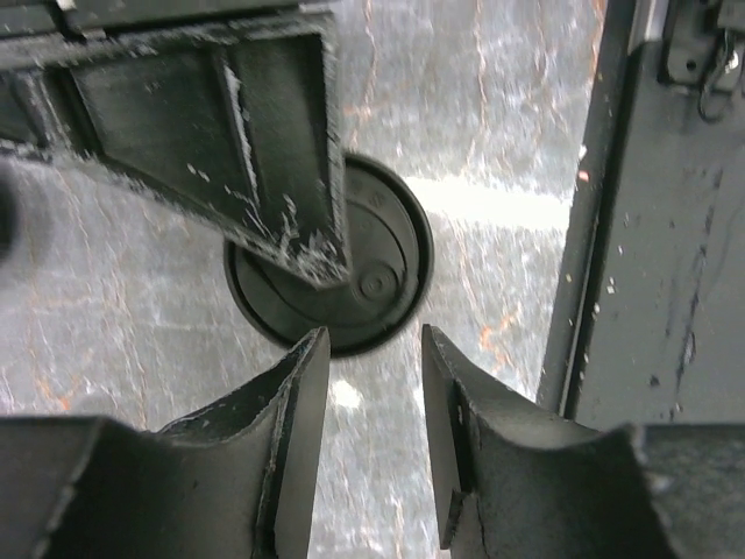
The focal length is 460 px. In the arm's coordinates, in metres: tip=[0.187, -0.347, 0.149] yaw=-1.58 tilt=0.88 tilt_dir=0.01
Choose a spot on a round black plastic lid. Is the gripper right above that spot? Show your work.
Round black plastic lid: pixel (363, 311)
Where the gripper would land: (377, 329)
Gap right in the image ~ -0.005 m
Gap up in the image ~ 0.007 m
Image right, in the arm's axes = (cos(yaw), sin(yaw)) = (cos(-1.58), sin(-1.58)) = (-0.009, -1.000)
Image up, in the arm's axes = (-sin(yaw), cos(yaw)) = (1.000, -0.009)
Move = gap right * image right + gap up * image up = -0.005 * (-0.009, -1.000) + 0.007 * (1.000, -0.009) = (0.007, 0.005) m
New position = tip + move = (0.187, -0.347) + (0.007, 0.005) = (0.194, -0.342) m
Length of the move = sqrt(0.007**2 + 0.005**2) = 0.009 m
Lined up (within 0.02 m)? 0.009 < 0.02, so yes
